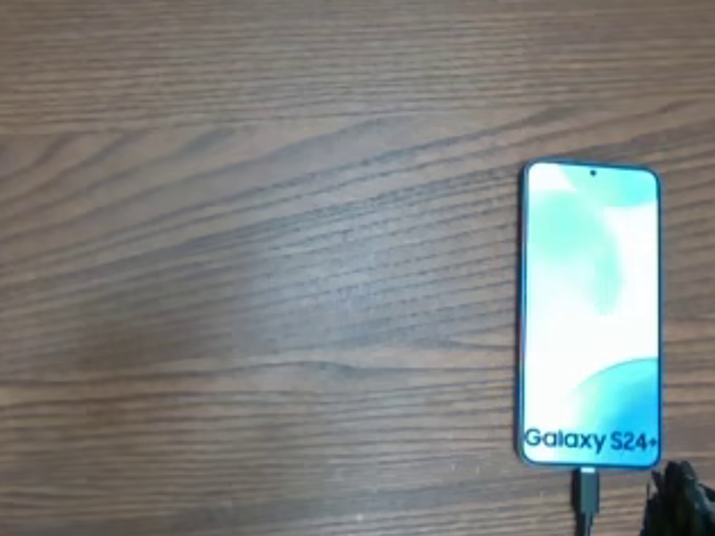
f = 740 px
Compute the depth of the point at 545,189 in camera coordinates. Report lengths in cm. 39.6 centimeters, roughly.
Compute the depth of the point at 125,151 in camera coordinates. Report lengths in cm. 37.2 centimeters, roughly.
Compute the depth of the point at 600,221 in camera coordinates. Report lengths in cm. 39.9 centimeters, roughly.
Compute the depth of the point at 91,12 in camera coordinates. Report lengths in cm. 37.7 centimeters, roughly.
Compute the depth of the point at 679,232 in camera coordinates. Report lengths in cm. 41.5 centimeters, roughly.
